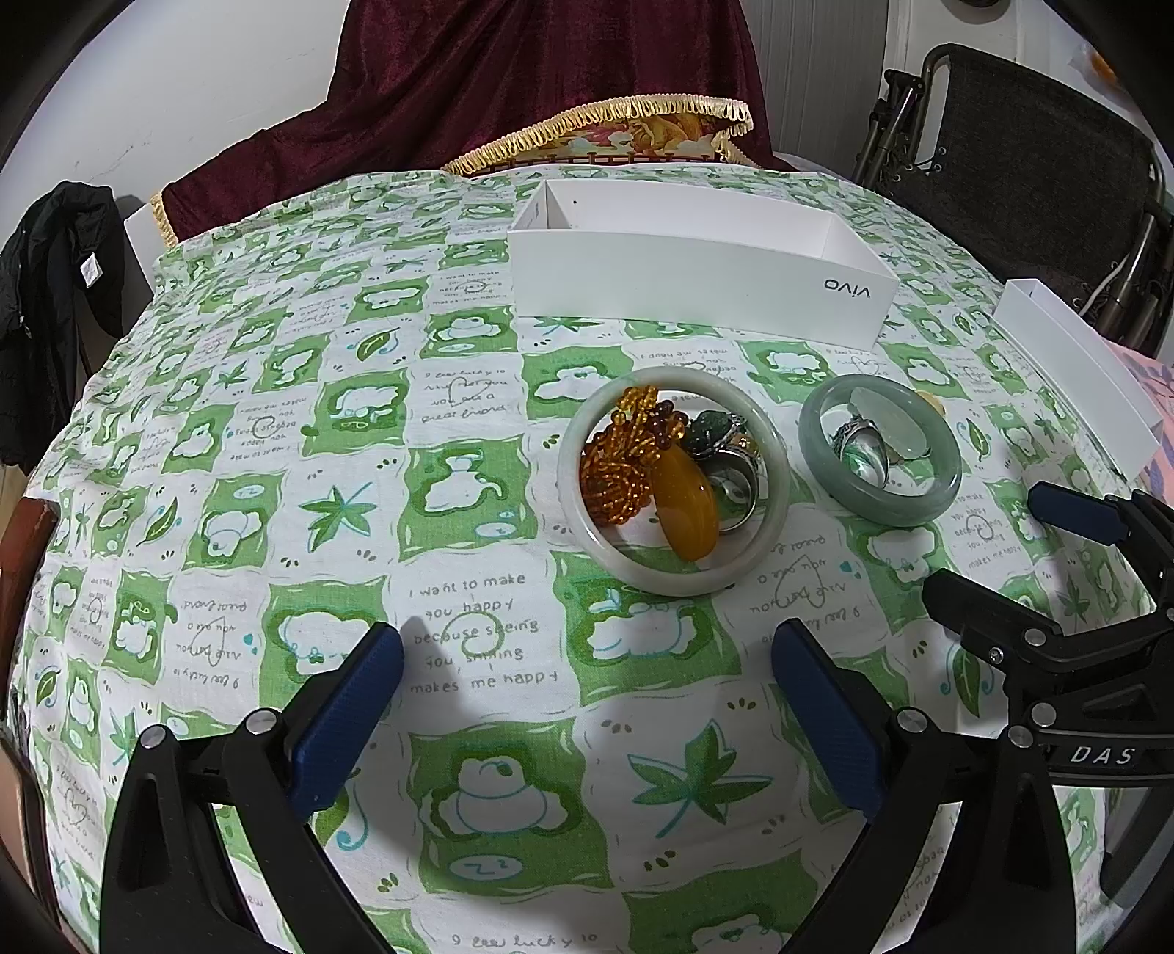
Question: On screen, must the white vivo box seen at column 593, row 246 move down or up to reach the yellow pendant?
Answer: Down

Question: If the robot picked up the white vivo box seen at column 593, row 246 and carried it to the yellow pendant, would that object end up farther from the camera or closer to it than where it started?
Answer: Closer

